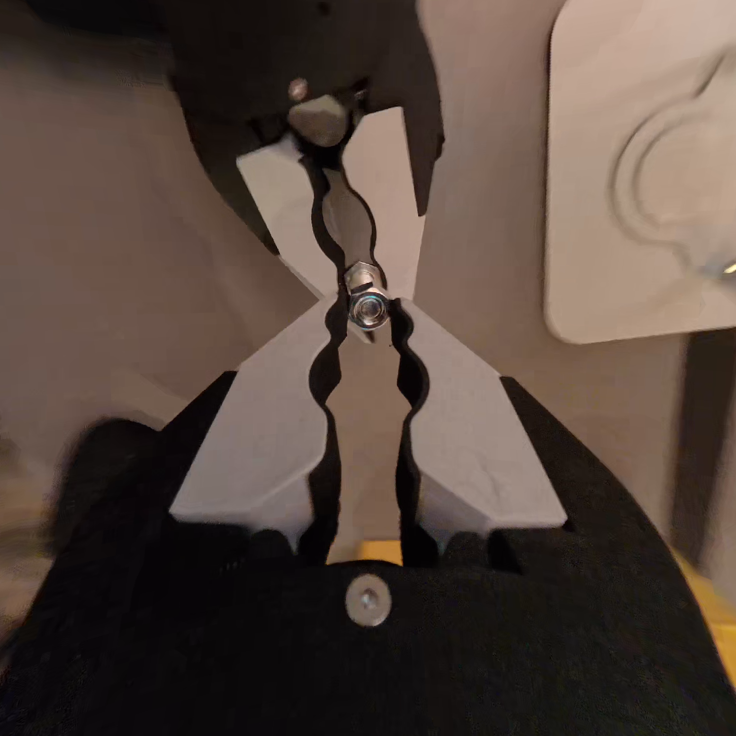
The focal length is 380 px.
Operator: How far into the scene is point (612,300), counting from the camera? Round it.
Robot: 0.28 m
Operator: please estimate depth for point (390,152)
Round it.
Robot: 0.14 m
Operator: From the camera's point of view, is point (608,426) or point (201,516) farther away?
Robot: point (608,426)
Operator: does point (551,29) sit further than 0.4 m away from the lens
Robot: no
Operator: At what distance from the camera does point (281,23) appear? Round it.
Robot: 0.11 m
